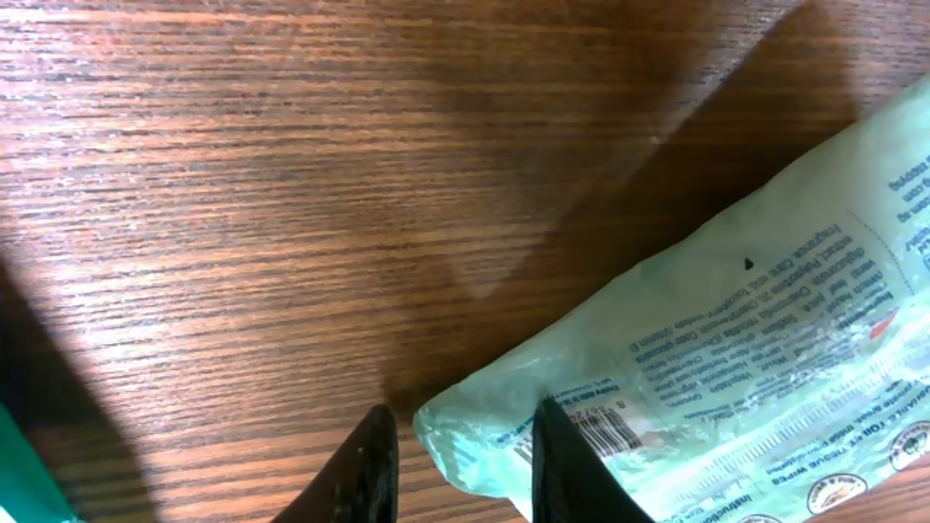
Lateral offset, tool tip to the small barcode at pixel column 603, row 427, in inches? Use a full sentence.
In the left-right direction, the small barcode at pixel column 603, row 427 is displaced from the claw by 1.1 inches right.
